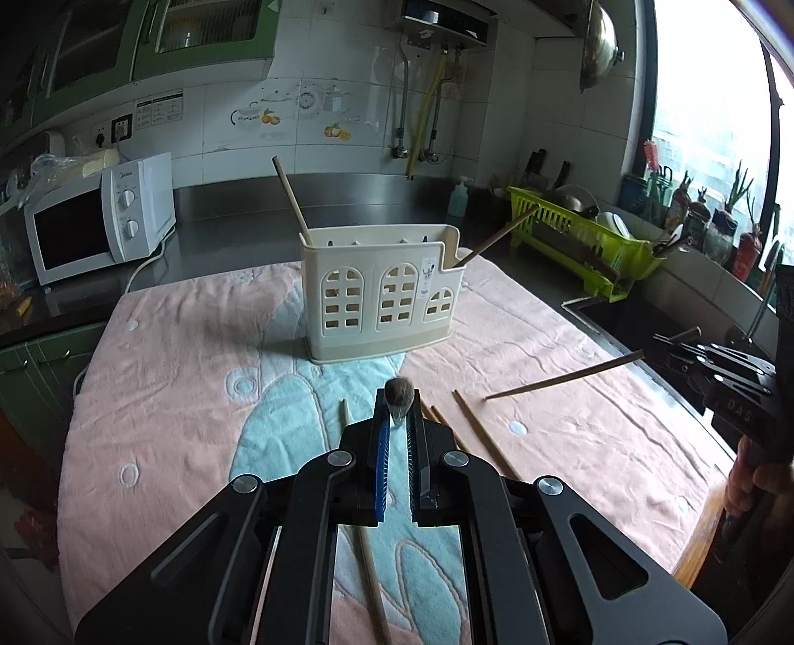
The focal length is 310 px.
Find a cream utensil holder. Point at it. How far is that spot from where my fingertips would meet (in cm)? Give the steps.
Where the fingertips would meet: at (399, 400), depth ≈ 13.1 cm
Cream utensil holder: at (381, 293), depth ≈ 32.8 cm
Ahead = object depth − fingertip depth = 32.8 − 13.1 = 19.7 cm
Right of the fingertips ≈ -2.0 cm
Down from the fingertips ≈ -6.4 cm
Total distance = √(ahead² + right² + down²) = √(19.7² + (-2.0)² + (-6.4)²) = 20.8 cm
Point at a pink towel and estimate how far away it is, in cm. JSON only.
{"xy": [173, 377], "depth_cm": 28.5}
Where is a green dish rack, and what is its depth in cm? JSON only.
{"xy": [585, 238], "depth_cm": 66.0}
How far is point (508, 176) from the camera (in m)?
1.151
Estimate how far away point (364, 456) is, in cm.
7.7
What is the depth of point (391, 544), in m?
0.192
